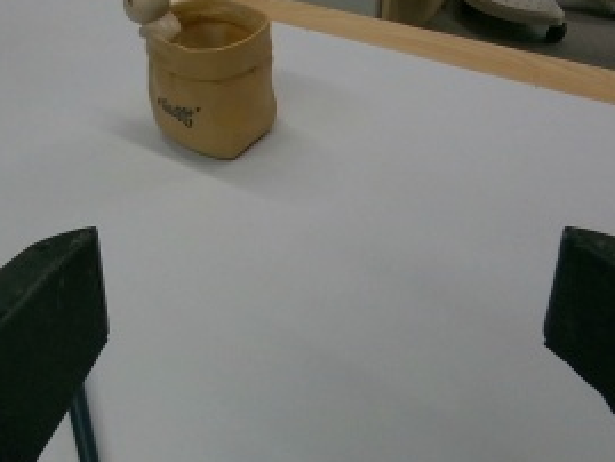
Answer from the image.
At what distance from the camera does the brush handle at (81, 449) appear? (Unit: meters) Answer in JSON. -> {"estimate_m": 0.188}
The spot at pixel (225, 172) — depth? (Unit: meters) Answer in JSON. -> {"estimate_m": 0.309}
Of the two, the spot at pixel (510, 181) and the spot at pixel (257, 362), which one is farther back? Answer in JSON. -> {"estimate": "spot at pixel (510, 181)"}
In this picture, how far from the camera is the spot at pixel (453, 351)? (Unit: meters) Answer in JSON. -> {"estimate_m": 0.224}
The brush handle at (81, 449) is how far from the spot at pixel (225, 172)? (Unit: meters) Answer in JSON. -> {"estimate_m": 0.175}
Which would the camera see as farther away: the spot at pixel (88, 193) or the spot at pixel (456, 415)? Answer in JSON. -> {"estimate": "spot at pixel (88, 193)"}
